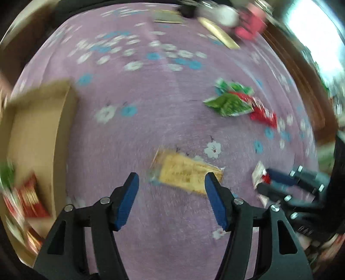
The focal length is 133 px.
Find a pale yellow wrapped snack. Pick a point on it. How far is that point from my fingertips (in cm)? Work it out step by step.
Where the fingertips would meet: at (171, 176), depth ≈ 13.1 cm
Pale yellow wrapped snack: at (189, 174), depth ≈ 15.2 cm
Forward = object depth − fingertip depth = 15.2 − 13.1 = 2.1 cm
Right of the fingertips ≈ 2.2 cm
Down from the fingertips ≈ 0.4 cm
Distance = √(forward² + right² + down²) = √(2.1² + 2.2² + 0.4²) = 3.1 cm
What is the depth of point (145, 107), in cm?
16.6
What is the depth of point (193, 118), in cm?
17.3
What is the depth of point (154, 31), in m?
0.218
